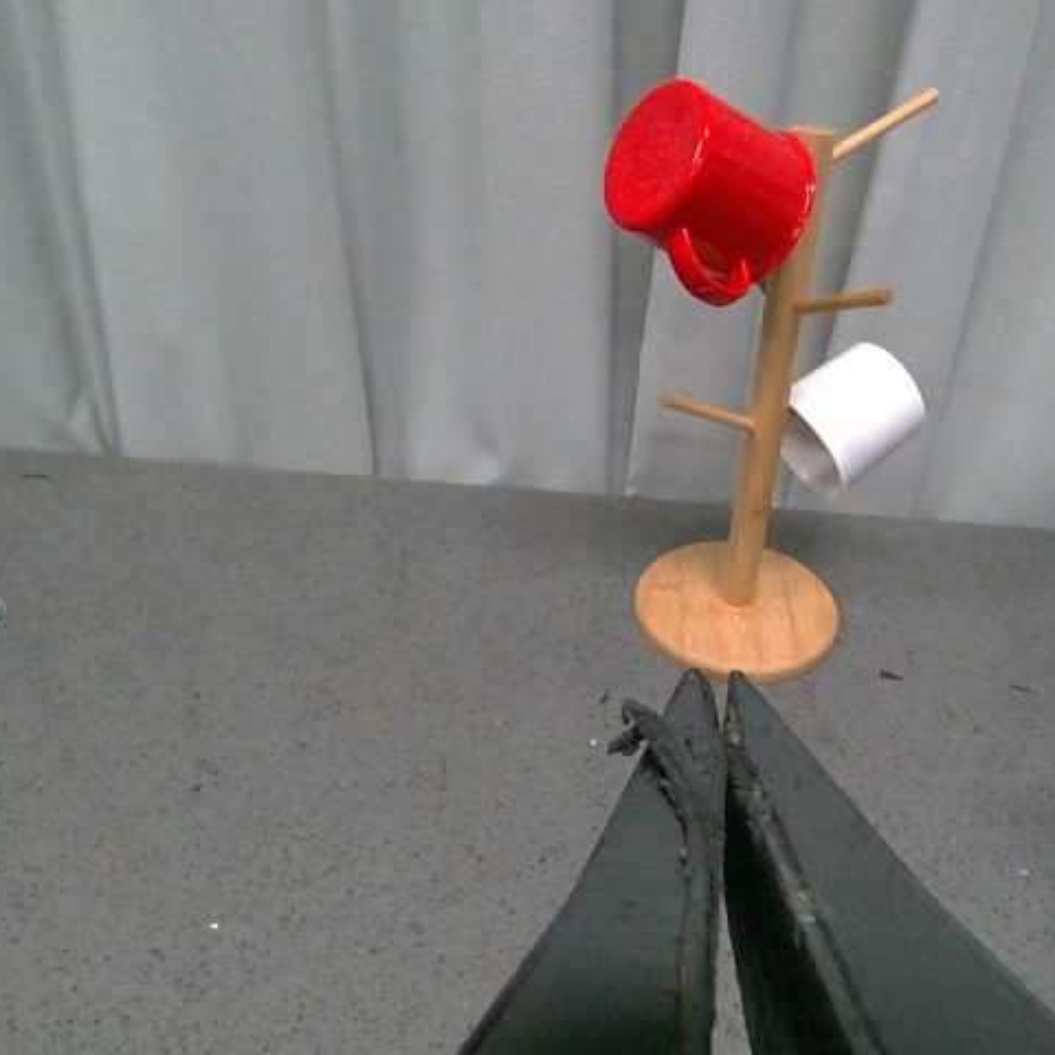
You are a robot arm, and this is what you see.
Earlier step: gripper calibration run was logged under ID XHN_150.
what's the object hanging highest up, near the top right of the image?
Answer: It's a red mug hanging on the stand.
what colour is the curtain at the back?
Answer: Pale grey
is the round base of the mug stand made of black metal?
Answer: No, the round base is light brown and looks like wood.
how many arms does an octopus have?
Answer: An octopus has eight arms.
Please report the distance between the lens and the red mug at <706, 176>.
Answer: Roughly 36.1 cm
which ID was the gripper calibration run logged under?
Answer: XHN_150
